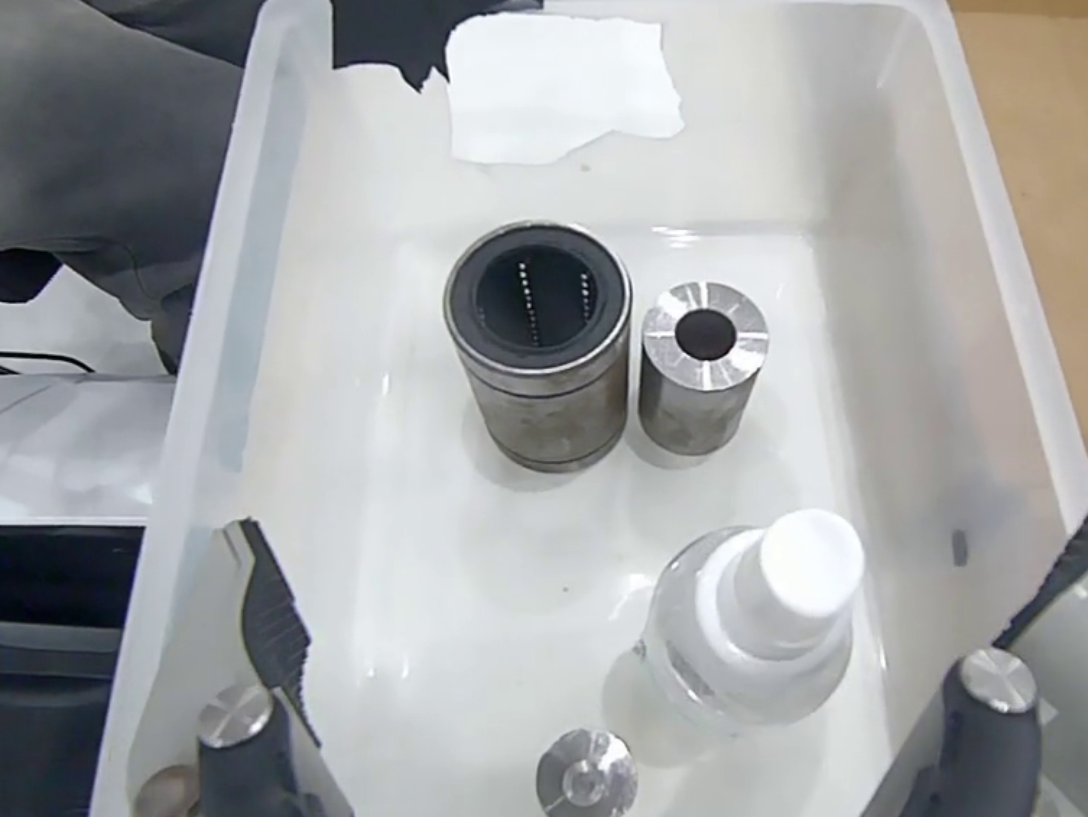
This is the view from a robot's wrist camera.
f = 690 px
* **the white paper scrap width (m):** 0.046
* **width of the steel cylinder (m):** 0.035
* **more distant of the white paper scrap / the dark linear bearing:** white paper scrap
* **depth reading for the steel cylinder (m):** 0.204
